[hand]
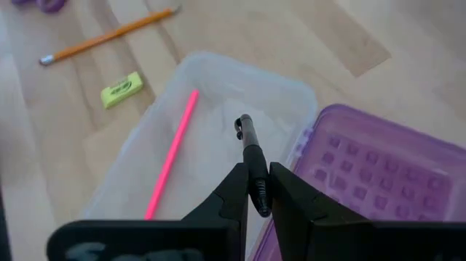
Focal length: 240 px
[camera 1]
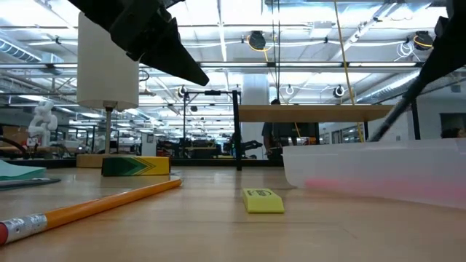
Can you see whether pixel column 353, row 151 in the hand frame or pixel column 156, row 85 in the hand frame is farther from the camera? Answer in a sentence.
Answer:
Of pixel column 353, row 151 in the hand frame and pixel column 156, row 85 in the hand frame, the more remote from the camera is pixel column 156, row 85 in the hand frame.
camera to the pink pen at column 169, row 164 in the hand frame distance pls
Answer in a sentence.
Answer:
The distance from the camera to the pink pen at column 169, row 164 in the hand frame is 22.2 centimeters.
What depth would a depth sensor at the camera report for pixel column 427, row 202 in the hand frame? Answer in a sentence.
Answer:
Pixel column 427, row 202 in the hand frame lies at roughly 18.3 centimeters from the camera.
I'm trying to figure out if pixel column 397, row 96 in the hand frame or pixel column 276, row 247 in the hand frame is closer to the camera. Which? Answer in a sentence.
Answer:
Pixel column 397, row 96 in the hand frame and pixel column 276, row 247 in the hand frame differ in depth, and the closer of them is pixel column 276, row 247 in the hand frame.
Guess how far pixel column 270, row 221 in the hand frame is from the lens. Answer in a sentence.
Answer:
The camera is separated from pixel column 270, row 221 in the hand frame by 19.5 centimeters.
